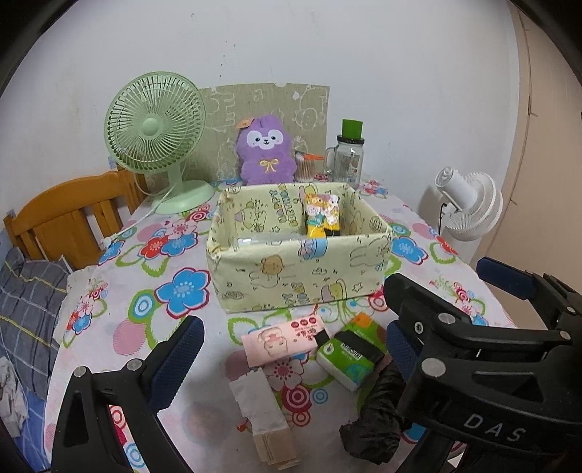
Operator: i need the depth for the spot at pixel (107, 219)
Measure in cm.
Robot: ~55.5 cm
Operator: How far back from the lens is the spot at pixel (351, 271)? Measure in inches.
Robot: ~9.5 in
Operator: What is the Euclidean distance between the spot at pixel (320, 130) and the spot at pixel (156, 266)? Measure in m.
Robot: ~0.561 m
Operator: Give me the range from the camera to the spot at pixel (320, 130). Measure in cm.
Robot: ~58.8 cm
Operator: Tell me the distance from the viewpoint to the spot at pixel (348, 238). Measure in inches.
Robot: ~8.4 in
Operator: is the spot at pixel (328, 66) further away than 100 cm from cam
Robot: nope
